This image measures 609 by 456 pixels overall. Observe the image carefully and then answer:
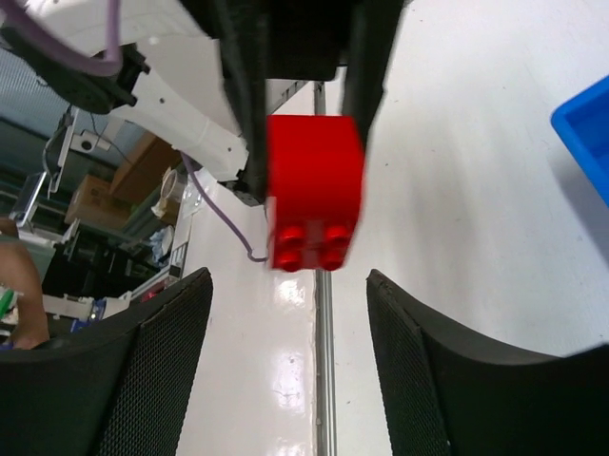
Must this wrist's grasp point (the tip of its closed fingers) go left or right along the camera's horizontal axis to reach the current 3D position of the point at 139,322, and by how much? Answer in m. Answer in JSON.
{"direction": "left", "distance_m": 0.033}

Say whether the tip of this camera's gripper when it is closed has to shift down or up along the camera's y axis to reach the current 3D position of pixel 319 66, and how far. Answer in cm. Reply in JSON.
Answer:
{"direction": "up", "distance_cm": 10.2}

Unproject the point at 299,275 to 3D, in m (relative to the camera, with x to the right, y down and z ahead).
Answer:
(-0.009, 0.068, 0.602)

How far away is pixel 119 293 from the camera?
2.19m

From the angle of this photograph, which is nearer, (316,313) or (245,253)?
(316,313)

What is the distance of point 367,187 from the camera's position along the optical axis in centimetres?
56.4

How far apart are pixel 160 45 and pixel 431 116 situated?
579mm

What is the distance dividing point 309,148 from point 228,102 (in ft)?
0.24

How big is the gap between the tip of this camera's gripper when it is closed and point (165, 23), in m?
0.25

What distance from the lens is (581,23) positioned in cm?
40.2

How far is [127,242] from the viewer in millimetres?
3148

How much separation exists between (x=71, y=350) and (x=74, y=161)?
5048 millimetres

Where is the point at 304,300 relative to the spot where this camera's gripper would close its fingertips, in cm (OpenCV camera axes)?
(0.7, 8.6, 42.1)

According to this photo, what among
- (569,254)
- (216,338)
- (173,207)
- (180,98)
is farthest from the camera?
(173,207)

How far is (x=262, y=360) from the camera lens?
0.59 m

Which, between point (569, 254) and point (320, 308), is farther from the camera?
point (320, 308)

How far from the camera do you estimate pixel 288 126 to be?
13.5cm

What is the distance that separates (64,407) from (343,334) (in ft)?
1.50

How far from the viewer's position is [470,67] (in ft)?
1.63

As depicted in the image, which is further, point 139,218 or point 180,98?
point 139,218

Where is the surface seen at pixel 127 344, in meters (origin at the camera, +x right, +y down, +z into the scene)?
(-0.038, 0.024, 0.079)

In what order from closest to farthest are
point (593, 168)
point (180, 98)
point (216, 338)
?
point (593, 168), point (180, 98), point (216, 338)

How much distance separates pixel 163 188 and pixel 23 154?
13.022ft

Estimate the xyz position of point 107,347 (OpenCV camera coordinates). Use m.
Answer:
(-0.038, 0.022, 0.072)

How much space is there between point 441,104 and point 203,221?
68.8 centimetres

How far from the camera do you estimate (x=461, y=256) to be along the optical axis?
16.11 inches

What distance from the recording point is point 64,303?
1057 millimetres
